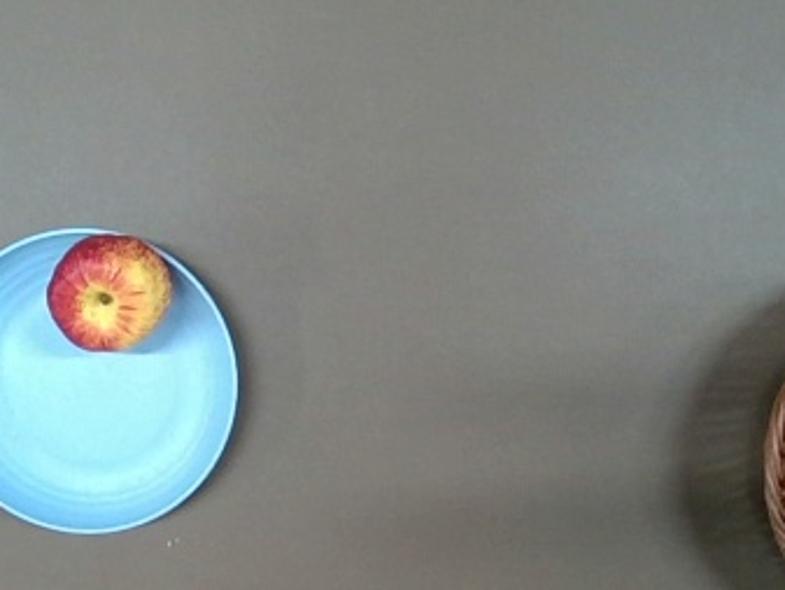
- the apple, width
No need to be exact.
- 73 millimeters
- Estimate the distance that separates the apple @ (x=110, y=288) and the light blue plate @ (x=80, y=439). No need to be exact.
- 125 millimeters
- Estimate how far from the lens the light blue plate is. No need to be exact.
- 607 millimeters
